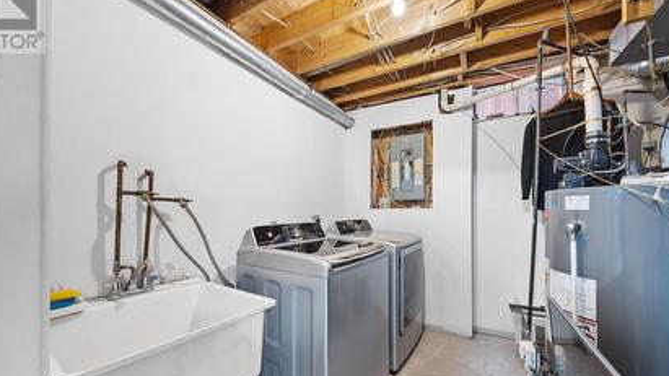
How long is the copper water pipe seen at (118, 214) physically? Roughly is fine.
0.4 metres.
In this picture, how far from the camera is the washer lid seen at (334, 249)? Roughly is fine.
1.7 metres.
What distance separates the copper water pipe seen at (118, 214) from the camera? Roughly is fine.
1.2 metres.
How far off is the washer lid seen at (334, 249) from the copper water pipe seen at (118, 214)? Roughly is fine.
0.9 metres.
